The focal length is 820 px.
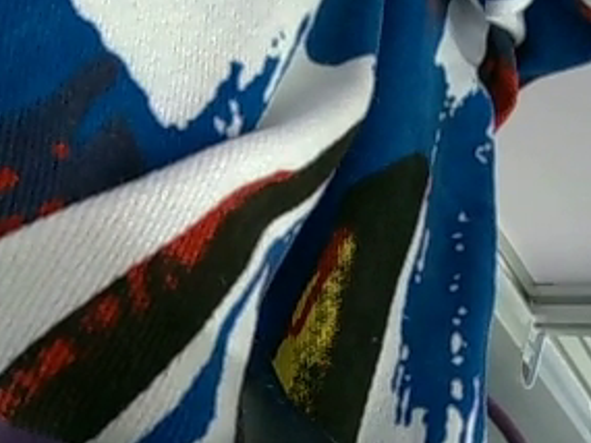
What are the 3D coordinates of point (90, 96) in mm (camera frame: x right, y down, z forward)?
(-23, -14, 90)

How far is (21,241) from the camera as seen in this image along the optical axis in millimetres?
83

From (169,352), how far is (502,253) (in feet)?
1.816

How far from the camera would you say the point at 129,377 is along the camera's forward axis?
8.8 cm

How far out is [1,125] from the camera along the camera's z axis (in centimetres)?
8.4

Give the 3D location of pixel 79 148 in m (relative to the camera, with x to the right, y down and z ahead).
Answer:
(-0.024, -0.008, 0.089)

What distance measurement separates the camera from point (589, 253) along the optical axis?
609mm

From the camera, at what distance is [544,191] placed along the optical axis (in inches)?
22.47

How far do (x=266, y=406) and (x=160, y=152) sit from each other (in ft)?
0.116

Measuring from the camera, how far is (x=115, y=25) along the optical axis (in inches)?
3.70

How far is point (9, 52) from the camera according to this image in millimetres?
84

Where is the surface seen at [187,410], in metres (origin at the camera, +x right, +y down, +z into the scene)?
(-0.012, 0.021, 0.090)

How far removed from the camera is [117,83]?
9.3 cm

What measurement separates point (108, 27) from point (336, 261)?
0.242 ft

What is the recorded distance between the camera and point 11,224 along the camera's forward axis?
0.083 meters
